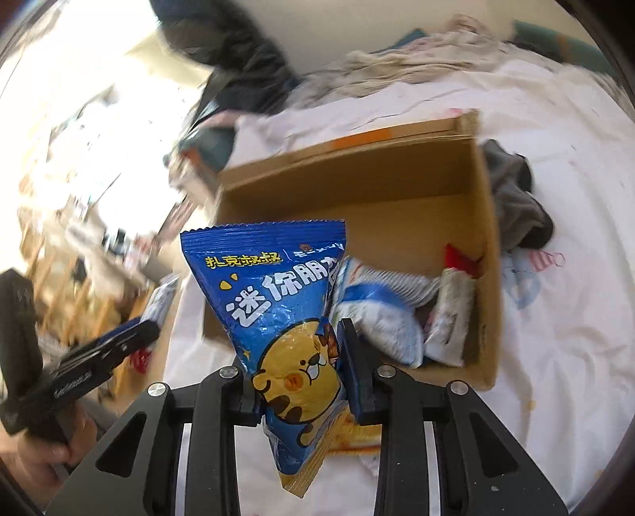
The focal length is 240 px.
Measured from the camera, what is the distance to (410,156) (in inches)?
7.10

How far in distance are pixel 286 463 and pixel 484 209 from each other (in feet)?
0.661

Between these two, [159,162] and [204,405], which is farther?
[159,162]

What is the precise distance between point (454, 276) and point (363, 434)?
0.519ft

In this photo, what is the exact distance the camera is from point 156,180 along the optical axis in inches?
92.41

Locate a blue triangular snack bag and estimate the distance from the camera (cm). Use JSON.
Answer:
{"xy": [277, 302], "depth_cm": 8.2}

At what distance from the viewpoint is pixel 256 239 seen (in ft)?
0.291

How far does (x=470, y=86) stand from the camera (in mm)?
426

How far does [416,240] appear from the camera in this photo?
24.6 cm

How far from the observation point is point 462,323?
17.3 cm

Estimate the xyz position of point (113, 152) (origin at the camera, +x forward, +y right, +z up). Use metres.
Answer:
(1.844, -2.137, 1.227)

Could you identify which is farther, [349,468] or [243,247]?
[349,468]

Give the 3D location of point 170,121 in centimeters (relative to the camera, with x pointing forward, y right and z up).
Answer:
(238.1, -175.9, 181.9)

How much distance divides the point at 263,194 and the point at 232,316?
23.2 centimetres

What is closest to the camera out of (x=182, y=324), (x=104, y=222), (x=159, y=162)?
(x=182, y=324)

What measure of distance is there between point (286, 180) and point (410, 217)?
0.142 m

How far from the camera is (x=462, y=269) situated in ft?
0.635

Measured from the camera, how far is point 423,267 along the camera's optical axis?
23.7cm
